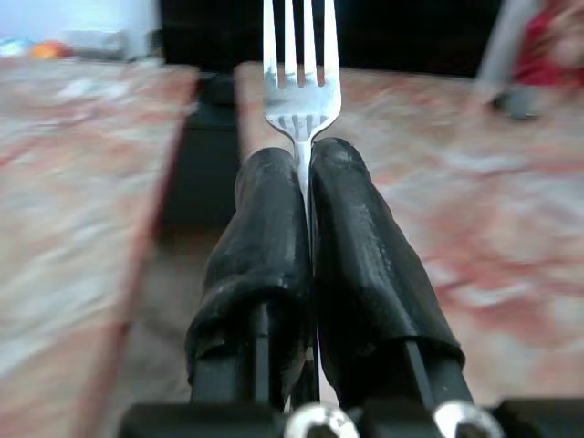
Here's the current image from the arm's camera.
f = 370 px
Comparing the spot at (x=14, y=170) with the spot at (x=95, y=266), the nearer to the camera is the spot at (x=95, y=266).
In this image, the depth of the spot at (x=78, y=282) is roughly 26.0 cm.
Judging by eye, the spot at (x=11, y=44) is 105.8 cm from the camera.
In camera coordinates, the spot at (x=64, y=169) has a depth of 39.1 cm.
From where the picture was taken, the spot at (x=491, y=211) is about 37.4 cm away.
The estimated depth of the spot at (x=458, y=275) from the camera is 28.9 cm.
